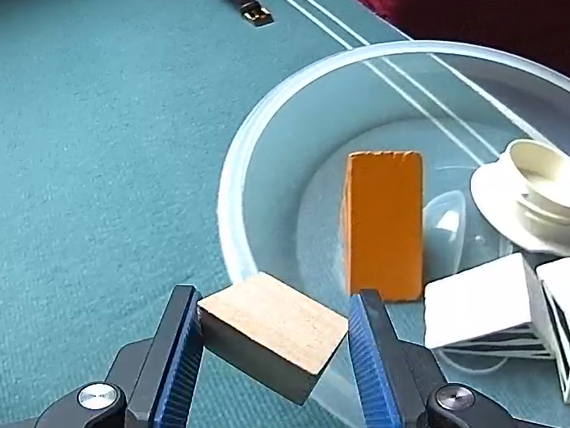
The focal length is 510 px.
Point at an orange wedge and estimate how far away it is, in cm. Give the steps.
Pixel: (383, 225)
Edge pixels: (342, 227), (422, 227)
Apparent span = 422 - 342 = 80 px
True span ≈ 3.2 cm
Depth = focal length · true span / apparent span = 510 · 3.2 / 80 = 20.4 cm
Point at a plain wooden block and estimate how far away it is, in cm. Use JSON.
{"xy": [264, 348], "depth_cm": 10.5}
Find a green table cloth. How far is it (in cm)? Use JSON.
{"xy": [27, 147], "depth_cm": 25.6}
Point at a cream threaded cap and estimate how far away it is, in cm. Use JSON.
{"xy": [539, 201], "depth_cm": 19.2}
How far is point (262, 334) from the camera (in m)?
0.106
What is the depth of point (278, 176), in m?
0.226
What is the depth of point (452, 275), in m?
0.200
